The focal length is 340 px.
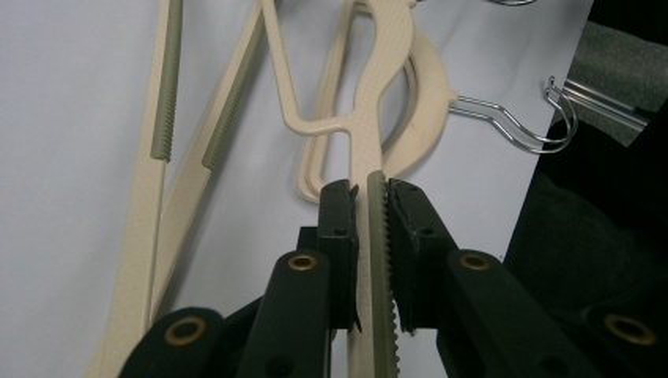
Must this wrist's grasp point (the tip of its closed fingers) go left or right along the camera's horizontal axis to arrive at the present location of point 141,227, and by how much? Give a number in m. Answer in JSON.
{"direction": "left", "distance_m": 0.062}

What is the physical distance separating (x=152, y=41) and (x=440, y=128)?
7.07 inches

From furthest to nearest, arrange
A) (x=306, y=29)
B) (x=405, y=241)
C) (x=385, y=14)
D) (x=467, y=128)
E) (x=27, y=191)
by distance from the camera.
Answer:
(x=306, y=29)
(x=467, y=128)
(x=27, y=191)
(x=385, y=14)
(x=405, y=241)

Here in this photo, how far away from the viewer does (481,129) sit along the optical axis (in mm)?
199

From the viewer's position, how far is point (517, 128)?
202mm

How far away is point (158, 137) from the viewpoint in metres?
0.100

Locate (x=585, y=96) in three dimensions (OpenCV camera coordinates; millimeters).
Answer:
(720, -261, 963)

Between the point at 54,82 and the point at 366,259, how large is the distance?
0.207 m

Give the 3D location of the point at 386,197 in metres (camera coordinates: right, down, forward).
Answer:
(0.015, 0.003, 0.093)

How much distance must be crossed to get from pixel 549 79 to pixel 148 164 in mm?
238

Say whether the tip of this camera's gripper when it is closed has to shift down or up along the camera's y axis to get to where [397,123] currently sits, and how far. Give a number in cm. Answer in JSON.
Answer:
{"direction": "up", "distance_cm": 4.3}

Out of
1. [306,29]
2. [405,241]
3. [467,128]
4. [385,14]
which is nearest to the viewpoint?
[405,241]

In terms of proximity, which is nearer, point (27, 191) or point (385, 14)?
point (385, 14)

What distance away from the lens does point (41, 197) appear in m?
0.158

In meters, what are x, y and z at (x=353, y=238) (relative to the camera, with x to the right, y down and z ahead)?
(0.005, 0.011, 0.074)

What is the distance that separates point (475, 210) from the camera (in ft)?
0.577

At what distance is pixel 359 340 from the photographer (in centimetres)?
7.3

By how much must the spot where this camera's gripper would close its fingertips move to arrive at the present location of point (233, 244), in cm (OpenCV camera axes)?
(-5.6, 1.9, 4.4)

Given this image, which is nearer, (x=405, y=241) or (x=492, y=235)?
(x=405, y=241)

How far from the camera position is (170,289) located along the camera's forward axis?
0.146m

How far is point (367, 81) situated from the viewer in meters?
0.120

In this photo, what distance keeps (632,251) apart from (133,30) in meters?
0.394

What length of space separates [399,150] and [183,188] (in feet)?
0.363

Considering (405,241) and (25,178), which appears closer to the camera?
(405,241)

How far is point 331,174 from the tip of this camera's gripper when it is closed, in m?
0.067

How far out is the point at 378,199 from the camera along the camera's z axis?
0.091m

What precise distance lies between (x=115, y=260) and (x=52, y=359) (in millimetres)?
41
